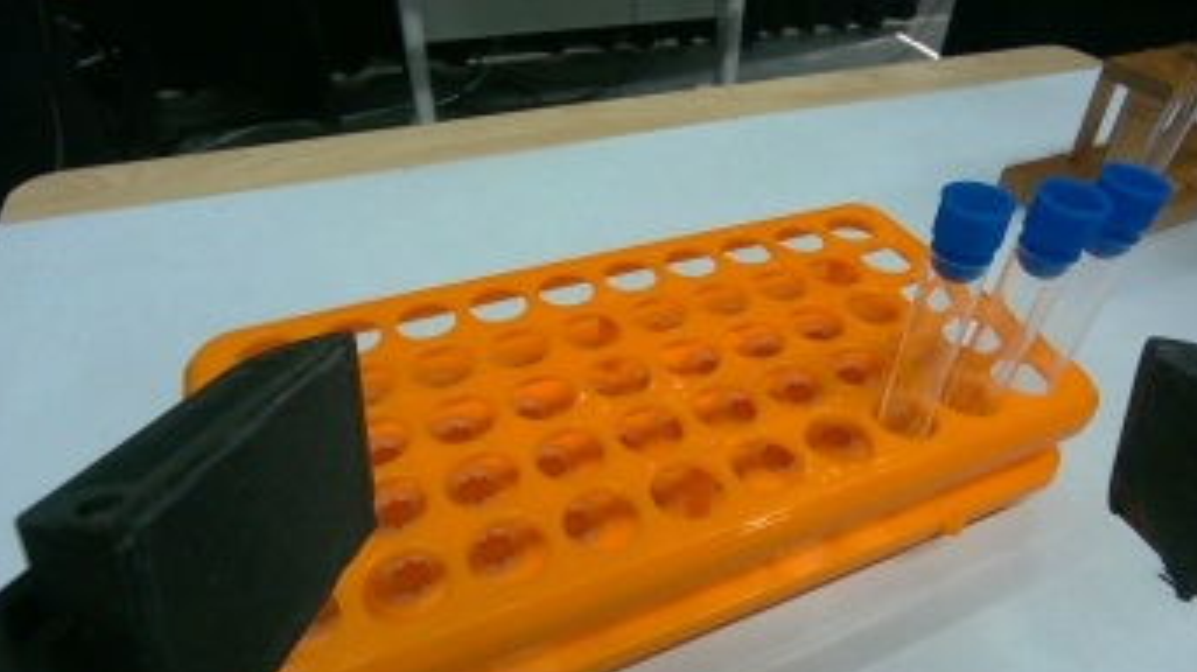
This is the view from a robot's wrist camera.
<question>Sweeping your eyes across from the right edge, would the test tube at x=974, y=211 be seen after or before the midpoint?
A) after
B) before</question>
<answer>B</answer>
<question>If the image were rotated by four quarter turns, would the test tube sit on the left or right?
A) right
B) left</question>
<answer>A</answer>
